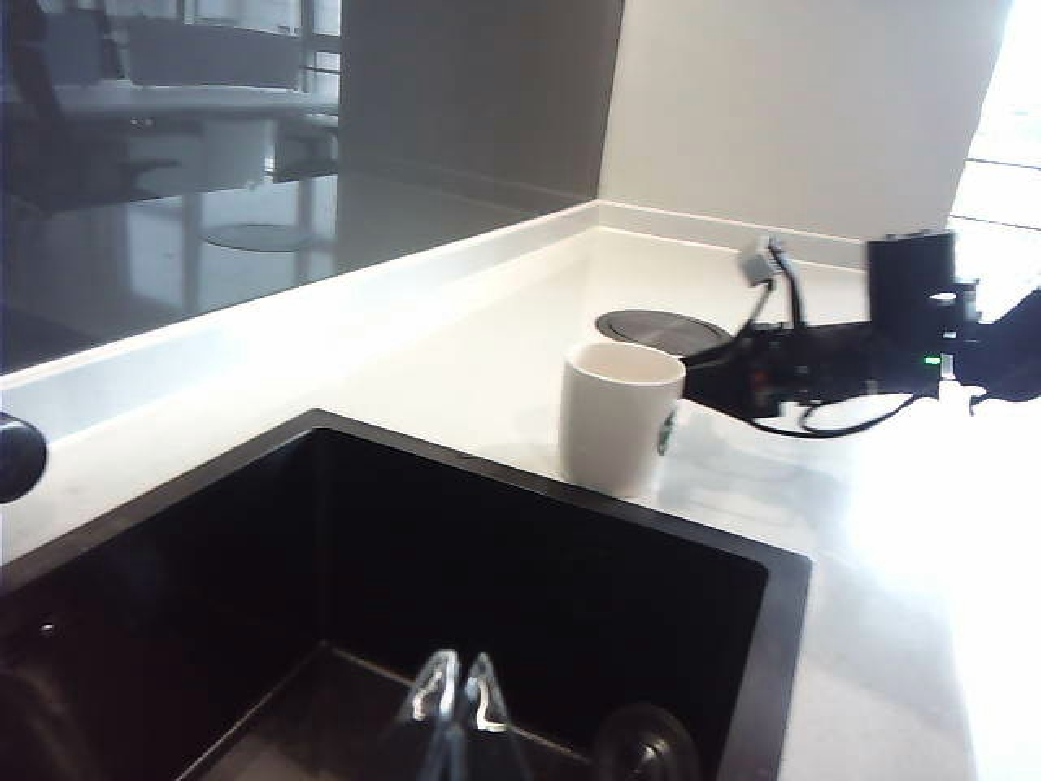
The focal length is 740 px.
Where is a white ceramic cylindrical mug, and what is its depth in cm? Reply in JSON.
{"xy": [623, 386], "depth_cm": 49.6}
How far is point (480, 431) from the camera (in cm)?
60.6
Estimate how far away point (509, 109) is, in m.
1.051
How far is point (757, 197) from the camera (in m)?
1.331
